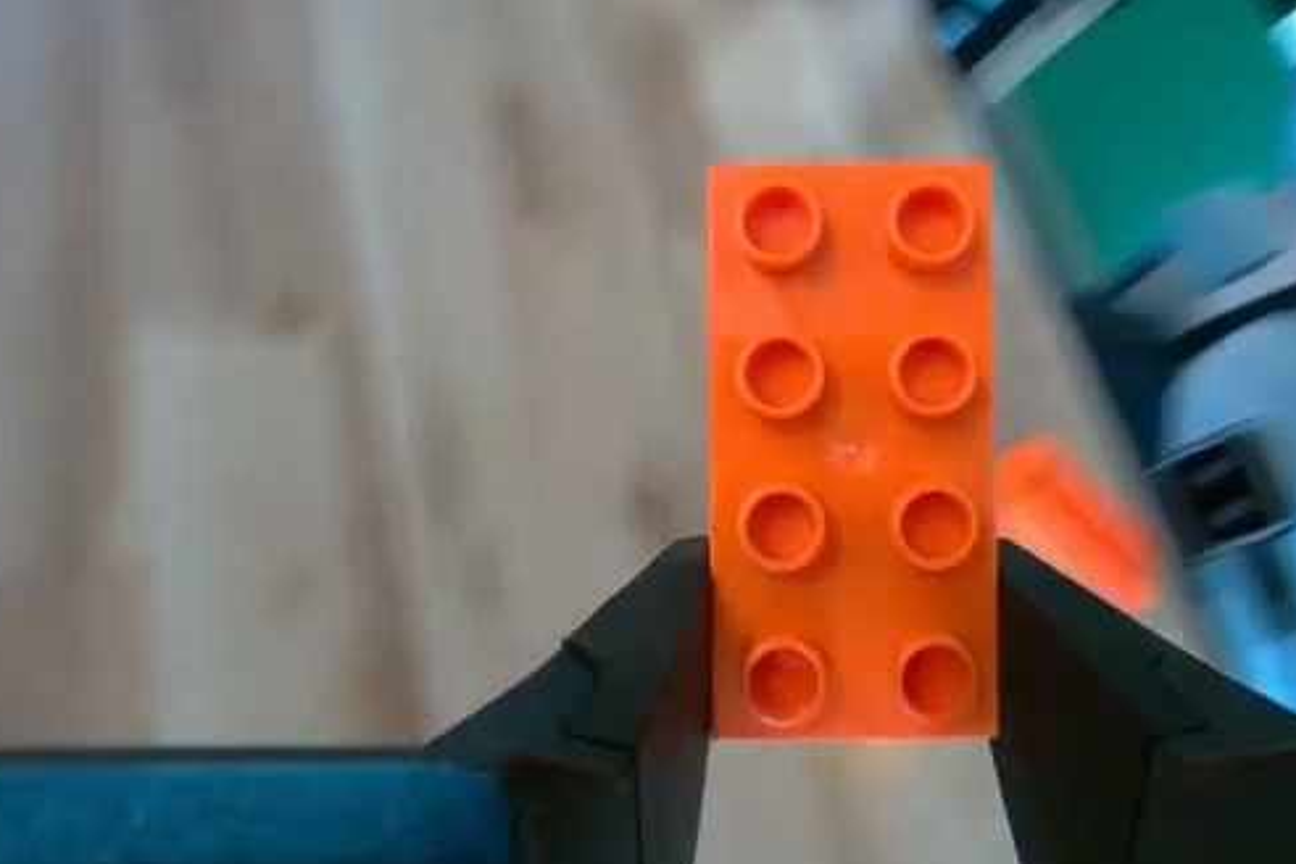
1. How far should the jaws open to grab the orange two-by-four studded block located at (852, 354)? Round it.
3 cm
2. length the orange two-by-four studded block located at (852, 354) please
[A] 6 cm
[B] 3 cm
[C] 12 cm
[A]
